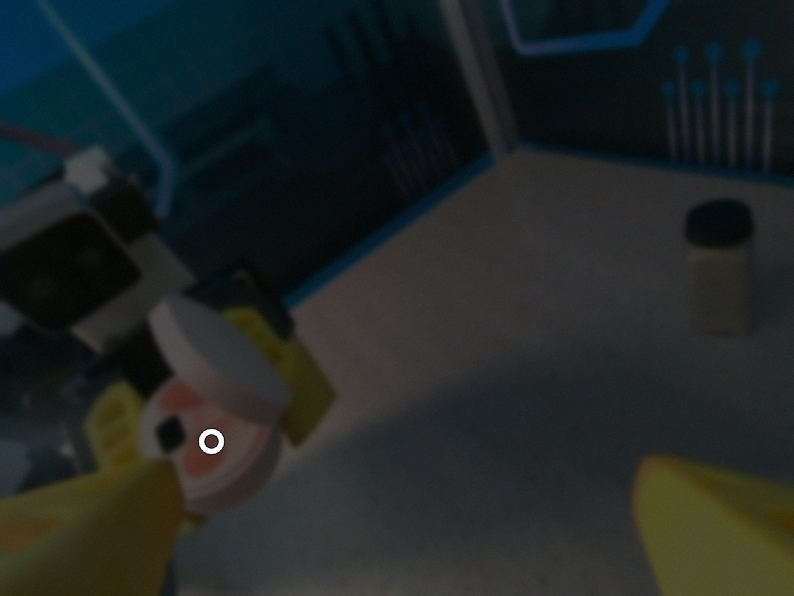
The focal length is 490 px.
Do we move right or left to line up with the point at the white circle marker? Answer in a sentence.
For alignment with the point at the white circle marker, the direction of travel is left.
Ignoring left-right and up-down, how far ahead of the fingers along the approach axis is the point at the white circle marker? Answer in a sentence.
Measured along the approach axis, the fingertips are short of the point at the white circle marker by 4.3 cm.
